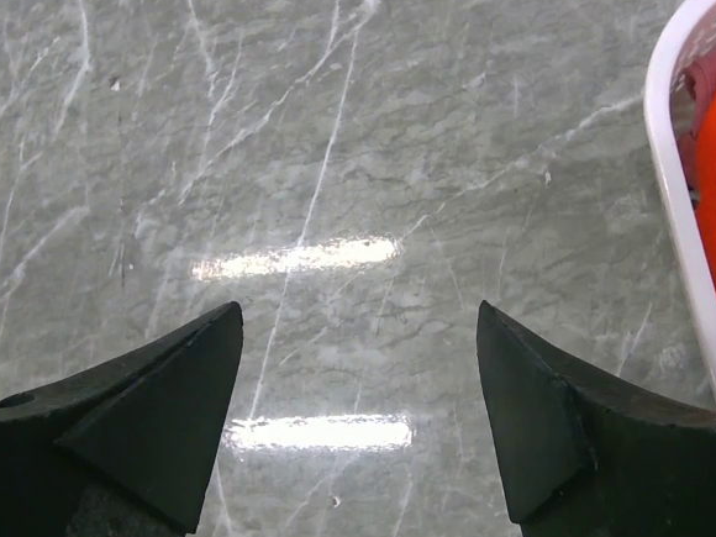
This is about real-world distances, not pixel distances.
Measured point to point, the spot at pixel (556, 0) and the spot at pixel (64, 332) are 46.1cm apart.
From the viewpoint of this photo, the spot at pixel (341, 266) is 34.9cm away.
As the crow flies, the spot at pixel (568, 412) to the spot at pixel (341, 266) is 27.6cm.
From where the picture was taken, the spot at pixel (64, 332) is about 41.9cm away.
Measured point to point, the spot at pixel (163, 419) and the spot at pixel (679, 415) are 9.0cm apart.
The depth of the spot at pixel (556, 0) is 31.6cm.
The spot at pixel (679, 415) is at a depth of 6.6cm.
